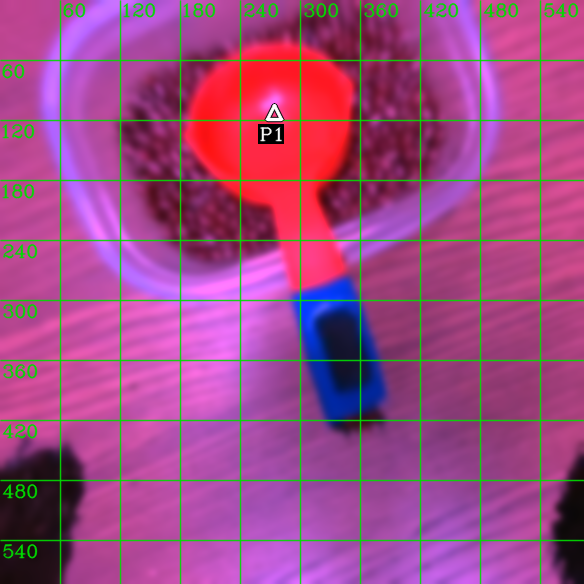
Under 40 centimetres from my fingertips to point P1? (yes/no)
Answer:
yes
